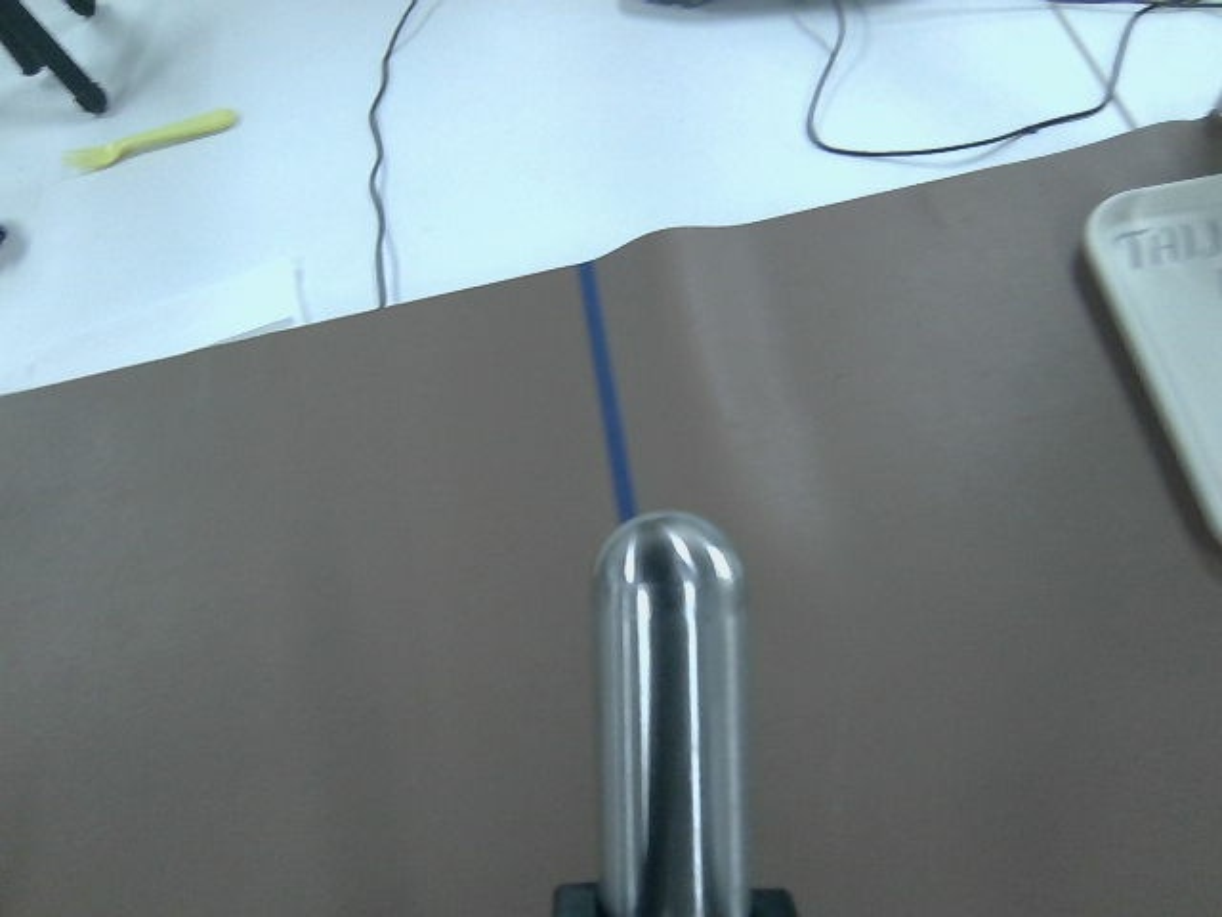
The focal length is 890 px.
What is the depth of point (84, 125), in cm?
86.1
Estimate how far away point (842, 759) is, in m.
0.374
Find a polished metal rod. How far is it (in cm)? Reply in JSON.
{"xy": [669, 709], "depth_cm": 11.2}
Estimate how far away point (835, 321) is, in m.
0.479
